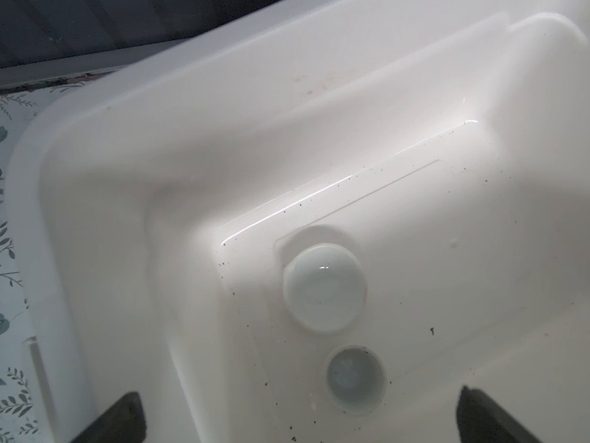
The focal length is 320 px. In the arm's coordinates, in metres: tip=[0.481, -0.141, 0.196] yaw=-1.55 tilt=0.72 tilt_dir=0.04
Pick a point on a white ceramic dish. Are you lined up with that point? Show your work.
White ceramic dish: at (488, 113)
Where the gripper would land if lowered straight down: (303, 351)
Offset right in the image ~ 0.170 m
Offset up in the image ~ 0.190 m
Image right, in the arm's axes = (cos(yaw), sin(yaw)) = (cos(-1.55), sin(-1.55)) = (0.021, -1.000)
Image up, in the arm's axes = (-sin(yaw), cos(yaw)) = (1.000, 0.021)
Move = offset right * image right + offset up * image up = 0.170 * (0.021, -1.000) + 0.190 * (1.000, 0.021) = (0.194, -0.166) m
Goal = tip + move = (0.481, -0.141) + (0.194, -0.166) = (0.675, -0.307) m
Distance to move = sqrt(0.194**2 + (-0.166)**2) = 0.255 m
Lined up (within 0.02 m)? 0.255 >= 0.02, so no
